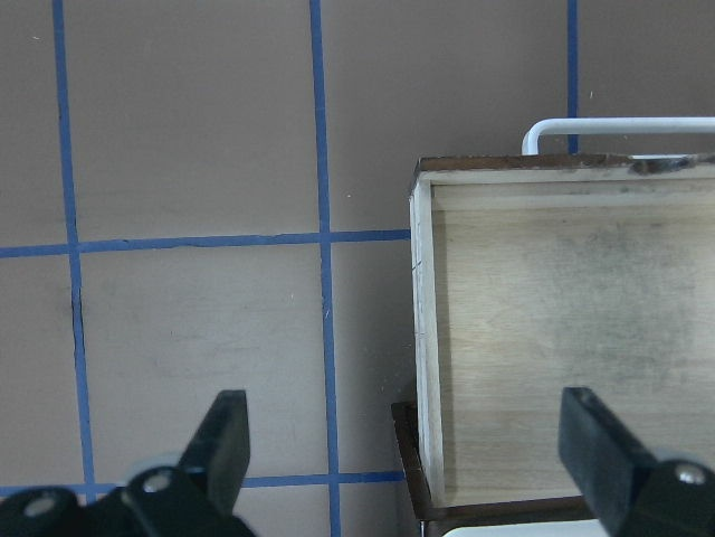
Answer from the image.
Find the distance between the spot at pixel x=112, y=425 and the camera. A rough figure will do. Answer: 502 millimetres
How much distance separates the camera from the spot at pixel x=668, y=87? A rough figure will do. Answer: 494 millimetres
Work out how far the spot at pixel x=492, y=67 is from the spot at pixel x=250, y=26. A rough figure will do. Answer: 228 millimetres
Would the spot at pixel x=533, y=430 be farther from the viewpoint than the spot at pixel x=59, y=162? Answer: no
